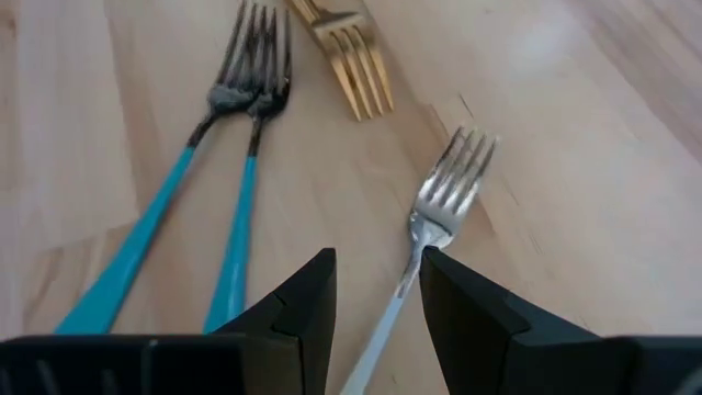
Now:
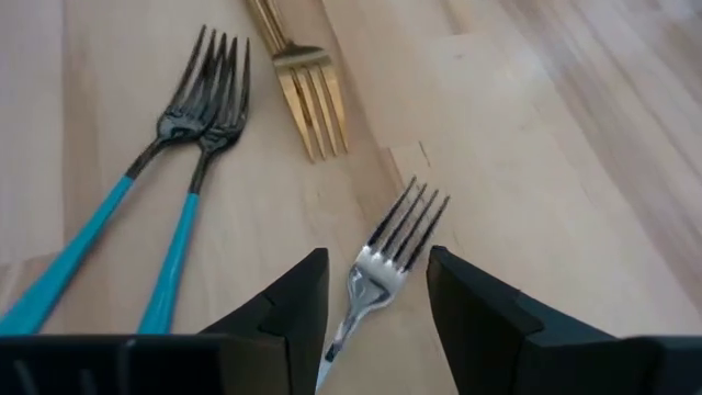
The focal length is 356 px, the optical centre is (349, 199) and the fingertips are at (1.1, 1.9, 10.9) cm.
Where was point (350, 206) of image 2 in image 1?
[400, 160]
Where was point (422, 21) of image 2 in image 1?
out of view
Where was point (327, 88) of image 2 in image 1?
[367, 49]
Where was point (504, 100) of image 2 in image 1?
[537, 50]
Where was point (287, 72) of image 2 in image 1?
[328, 38]
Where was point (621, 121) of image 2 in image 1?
[662, 61]
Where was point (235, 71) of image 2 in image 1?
[276, 44]
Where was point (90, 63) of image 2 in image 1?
[138, 50]
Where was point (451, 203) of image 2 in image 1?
[498, 148]
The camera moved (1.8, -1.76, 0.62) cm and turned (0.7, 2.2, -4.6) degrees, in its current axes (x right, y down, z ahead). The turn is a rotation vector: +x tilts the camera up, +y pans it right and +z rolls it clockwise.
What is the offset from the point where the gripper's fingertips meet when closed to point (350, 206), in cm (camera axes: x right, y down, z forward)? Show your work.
In image 1: (400, 160)
Lens distortion: small
Corrected for the turn = (400, 160) rotated by (-0.7, -2.2, 4.6) degrees = (389, 168)
Shift in x = 389 − 350 = 39 px
Pixels from centre = 389 − 349 = 40 px
Depth = (focal length × move right − pixels from centre × move ahead) ÷ shift = (356 × 1.8 − 40 × 0.62) ÷ 39 = (640.8 − 24.8) ÷ 39 = 616 ÷ 39 = 15.8 cm
Right of the camera = (x − centre x) × depth ÷ focal length = (350 − 349) × 15.8 ÷ 356 = 0.0 cm
Down from the camera = (y − centre y) × depth ÷ focal length = (206 − 199) × 15.8 ÷ 356 = 0.3 cm
From the fingertips = (right, down, depth) − fingertips = (0.0, 0.3, 15.8) − (1.1, 1.9, 10.9) = (-1.1, -1.6, 4.9) cm
Between the fingers? no
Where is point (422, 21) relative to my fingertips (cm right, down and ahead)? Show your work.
In image 1: out of view, so can't triangulate
Depth ≈ 21.2 cm
Right of the camera = (x − centre x) × depth ÷ focal length = (422 − 349) × 21.2 ÷ 356 = 4.3 cm
Down from the camera = (y − centre y) × depth ÷ focal length = (21 − 199) × 21.2 ÷ 356 = -10.6 cm
From the fingertips = (right, down, depth) − fingertips = (4.3, -10.6, 21.2) − (1.1, 1.9, 10.9) = (3.2, -12.5, 10.3) cm
Between the fingers? no
